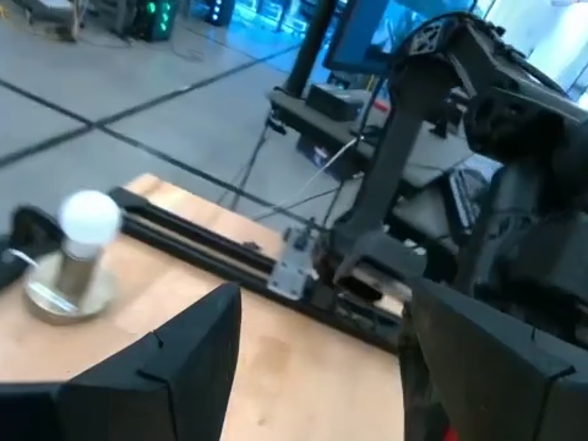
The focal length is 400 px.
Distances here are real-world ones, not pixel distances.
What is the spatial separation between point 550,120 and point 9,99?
304.8cm

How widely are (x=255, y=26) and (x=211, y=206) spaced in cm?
531.3

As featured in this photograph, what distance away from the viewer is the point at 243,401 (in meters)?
0.455

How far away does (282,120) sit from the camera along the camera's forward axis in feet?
3.416

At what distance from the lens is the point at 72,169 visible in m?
2.121

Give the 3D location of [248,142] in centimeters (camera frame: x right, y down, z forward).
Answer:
(-37.5, -63.1, 322.6)

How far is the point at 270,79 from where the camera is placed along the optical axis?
5020 mm

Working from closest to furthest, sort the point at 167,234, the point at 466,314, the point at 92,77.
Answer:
the point at 466,314, the point at 167,234, the point at 92,77

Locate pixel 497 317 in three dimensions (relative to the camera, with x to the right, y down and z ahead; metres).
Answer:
(0.041, 0.020, 0.080)

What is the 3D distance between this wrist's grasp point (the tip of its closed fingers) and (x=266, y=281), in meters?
0.514

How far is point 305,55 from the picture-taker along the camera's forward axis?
0.971 meters

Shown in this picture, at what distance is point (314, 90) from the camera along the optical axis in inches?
39.31

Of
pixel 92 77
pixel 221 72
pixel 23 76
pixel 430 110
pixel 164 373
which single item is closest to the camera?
pixel 164 373

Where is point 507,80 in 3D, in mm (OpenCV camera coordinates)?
(163, -107, 305)

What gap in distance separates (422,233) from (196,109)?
296.8 centimetres

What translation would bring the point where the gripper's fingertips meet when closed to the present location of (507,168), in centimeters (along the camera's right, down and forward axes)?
(13.5, -5.5, 15.8)

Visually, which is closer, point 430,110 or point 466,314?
point 466,314

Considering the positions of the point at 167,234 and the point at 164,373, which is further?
the point at 167,234

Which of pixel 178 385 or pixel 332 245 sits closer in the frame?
pixel 178 385

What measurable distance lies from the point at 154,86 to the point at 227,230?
3.248 m

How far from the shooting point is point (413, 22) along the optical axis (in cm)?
101.2

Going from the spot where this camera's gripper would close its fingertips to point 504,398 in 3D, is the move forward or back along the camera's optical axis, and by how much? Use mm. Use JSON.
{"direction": "back", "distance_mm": 41}

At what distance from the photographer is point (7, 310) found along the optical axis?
1.438 feet

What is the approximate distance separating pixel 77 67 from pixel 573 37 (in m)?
5.037

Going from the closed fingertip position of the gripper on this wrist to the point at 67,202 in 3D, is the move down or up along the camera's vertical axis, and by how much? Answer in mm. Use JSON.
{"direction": "up", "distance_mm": 39}

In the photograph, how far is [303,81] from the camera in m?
1.013

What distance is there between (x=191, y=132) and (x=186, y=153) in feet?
1.183
